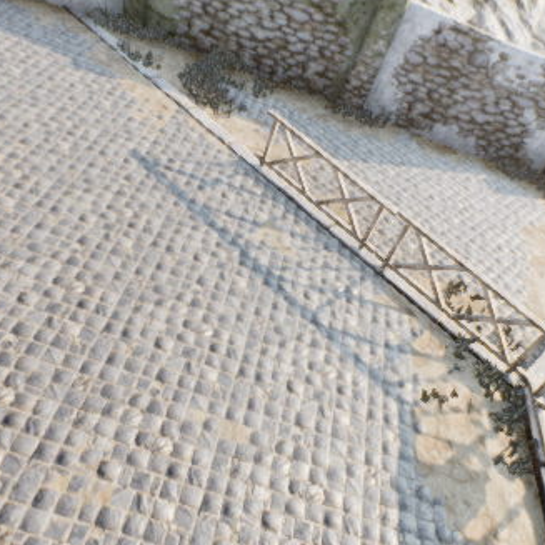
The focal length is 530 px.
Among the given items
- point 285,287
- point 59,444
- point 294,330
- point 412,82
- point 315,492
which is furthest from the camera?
point 412,82

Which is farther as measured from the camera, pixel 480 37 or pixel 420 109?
pixel 420 109

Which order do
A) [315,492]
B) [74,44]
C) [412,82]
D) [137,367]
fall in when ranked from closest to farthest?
1. [315,492]
2. [137,367]
3. [74,44]
4. [412,82]

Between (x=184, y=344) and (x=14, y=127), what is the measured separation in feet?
19.0

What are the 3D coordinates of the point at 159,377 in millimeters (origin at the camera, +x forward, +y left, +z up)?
(7197, 1545, -1442)

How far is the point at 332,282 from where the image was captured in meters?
9.69

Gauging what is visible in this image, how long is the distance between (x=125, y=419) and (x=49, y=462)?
1002 millimetres

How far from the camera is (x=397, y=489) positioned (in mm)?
7031

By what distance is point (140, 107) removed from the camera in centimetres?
1206

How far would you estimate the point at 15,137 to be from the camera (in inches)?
394

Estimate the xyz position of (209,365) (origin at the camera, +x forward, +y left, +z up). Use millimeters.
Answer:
(7573, 910, -1350)

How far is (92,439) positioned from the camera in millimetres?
6314

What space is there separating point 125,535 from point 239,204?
6.51 m

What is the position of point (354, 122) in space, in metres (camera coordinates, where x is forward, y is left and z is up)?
(14.77, -2.23, 4.07)

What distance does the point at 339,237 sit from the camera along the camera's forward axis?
1064 cm

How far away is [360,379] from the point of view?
8.23 metres

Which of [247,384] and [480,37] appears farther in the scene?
[480,37]

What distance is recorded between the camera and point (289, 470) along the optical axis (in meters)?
6.76

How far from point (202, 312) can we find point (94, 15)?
9.83 meters

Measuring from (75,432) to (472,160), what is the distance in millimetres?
13059

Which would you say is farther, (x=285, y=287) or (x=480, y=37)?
(x=480, y=37)

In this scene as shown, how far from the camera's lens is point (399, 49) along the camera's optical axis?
1410 cm

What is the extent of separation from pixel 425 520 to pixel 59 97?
34.5ft
